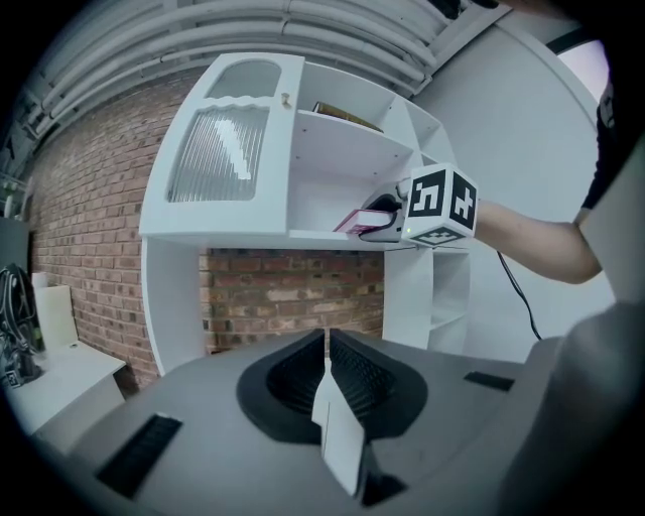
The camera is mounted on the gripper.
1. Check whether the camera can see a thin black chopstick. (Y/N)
N
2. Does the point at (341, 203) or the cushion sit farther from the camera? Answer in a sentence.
There isn't a cushion in this view.
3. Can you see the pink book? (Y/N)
Y
